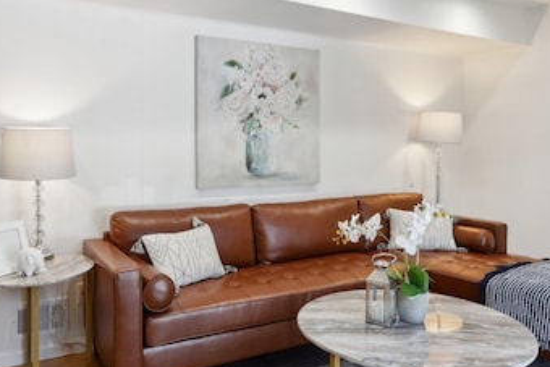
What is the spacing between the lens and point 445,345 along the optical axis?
77.2 inches

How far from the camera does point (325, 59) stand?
4045 mm

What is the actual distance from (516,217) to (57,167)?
392 centimetres

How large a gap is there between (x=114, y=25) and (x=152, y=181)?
40.8 inches

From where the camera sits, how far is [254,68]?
364cm

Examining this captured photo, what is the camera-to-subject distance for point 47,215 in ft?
9.59

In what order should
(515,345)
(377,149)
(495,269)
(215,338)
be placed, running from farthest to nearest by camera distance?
(377,149)
(495,269)
(215,338)
(515,345)

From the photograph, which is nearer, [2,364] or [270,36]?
[2,364]

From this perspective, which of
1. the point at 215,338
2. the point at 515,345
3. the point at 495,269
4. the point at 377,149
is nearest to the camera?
the point at 515,345

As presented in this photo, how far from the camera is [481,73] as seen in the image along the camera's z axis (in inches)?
189

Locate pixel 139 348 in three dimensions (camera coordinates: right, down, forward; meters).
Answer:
(-0.62, 0.75, 2.32)

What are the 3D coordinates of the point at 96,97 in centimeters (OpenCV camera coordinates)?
(-112, -54, 303)

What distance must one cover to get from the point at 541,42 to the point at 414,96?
43.1 inches

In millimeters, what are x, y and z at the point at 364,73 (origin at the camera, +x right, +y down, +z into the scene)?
(766, -954, 4313)

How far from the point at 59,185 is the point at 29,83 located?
621mm

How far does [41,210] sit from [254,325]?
141cm

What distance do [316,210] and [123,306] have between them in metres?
1.73

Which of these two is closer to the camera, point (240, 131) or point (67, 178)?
point (67, 178)

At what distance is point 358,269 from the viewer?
127 inches

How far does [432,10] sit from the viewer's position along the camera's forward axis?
3676 mm

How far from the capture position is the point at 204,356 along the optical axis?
2.49 m

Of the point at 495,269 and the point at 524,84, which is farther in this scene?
the point at 524,84

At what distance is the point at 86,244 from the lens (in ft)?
9.36
